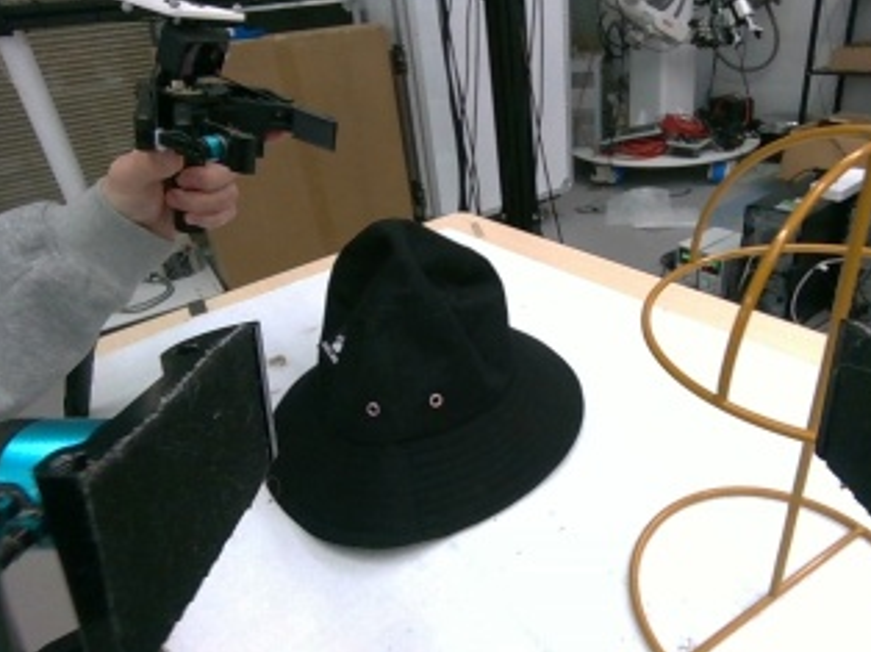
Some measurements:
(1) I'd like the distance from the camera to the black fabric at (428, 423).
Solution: Close to 414 mm.
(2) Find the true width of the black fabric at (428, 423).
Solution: I'd estimate 202 mm.
